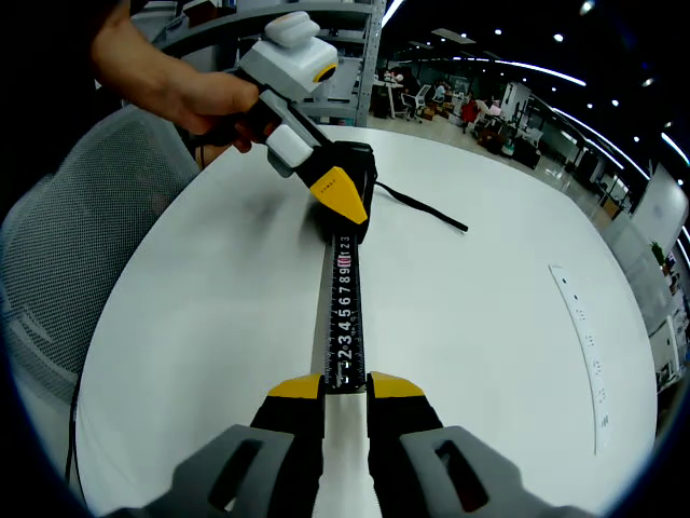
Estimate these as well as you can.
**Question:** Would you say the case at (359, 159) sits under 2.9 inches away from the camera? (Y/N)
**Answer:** N.

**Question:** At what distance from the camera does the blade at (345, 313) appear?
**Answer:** It's 6 inches away.

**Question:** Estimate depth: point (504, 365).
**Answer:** The camera is 6 inches from point (504, 365).

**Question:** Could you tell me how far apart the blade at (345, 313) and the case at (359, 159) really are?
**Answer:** Around 5 inches, point to point.

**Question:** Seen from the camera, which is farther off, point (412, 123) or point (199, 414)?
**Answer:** Point (412, 123) is more distant.

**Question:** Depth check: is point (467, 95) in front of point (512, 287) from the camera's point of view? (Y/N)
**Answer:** N.

